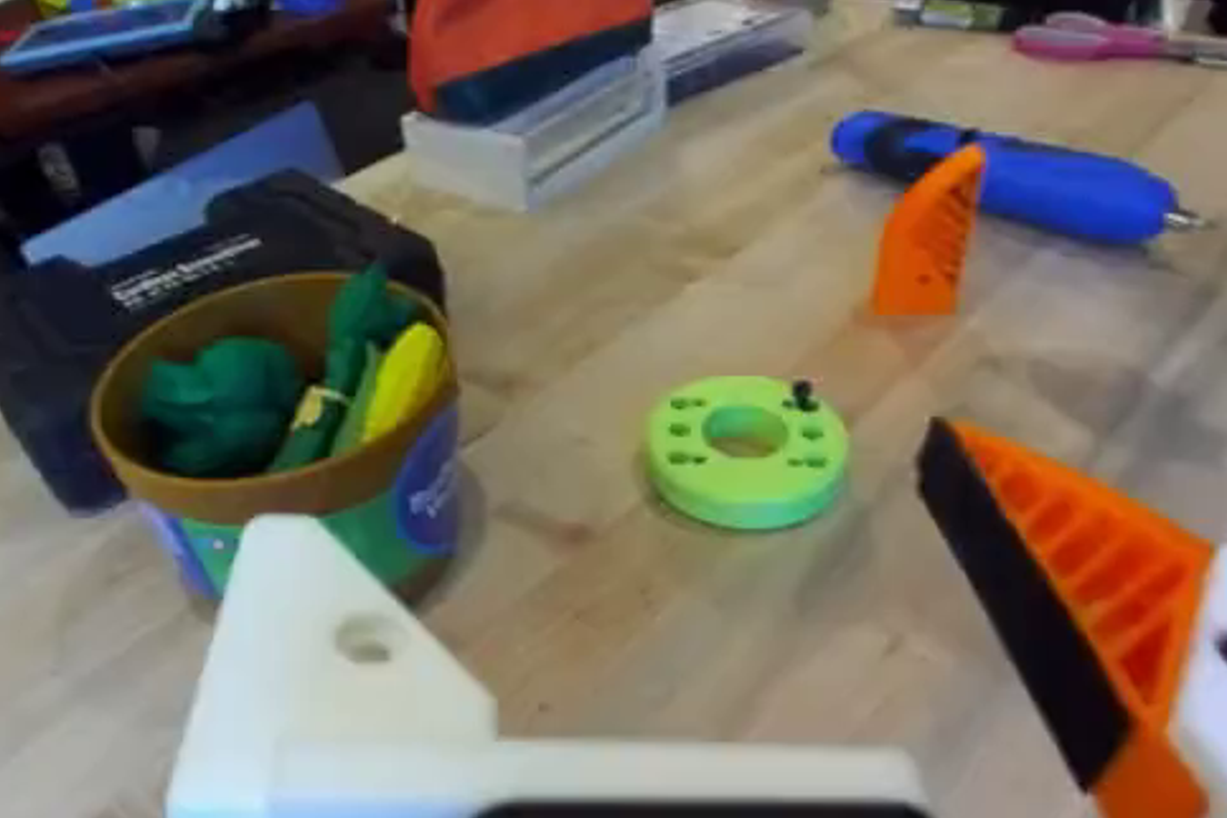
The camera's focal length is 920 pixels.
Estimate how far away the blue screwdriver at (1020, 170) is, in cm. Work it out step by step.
Actual size: about 4.5 cm
Opposite edges: (1011, 217), (1026, 140)
Apparent size = sqrt((1026 - 1011)^2 + (217 - 140)^2) = 78 px
Distance = focal length * actual size / apparent size = 920 * 4.5 / 78 = 53.1 cm
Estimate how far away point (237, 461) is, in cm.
36.9
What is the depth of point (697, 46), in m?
0.77
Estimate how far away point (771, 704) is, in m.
0.33
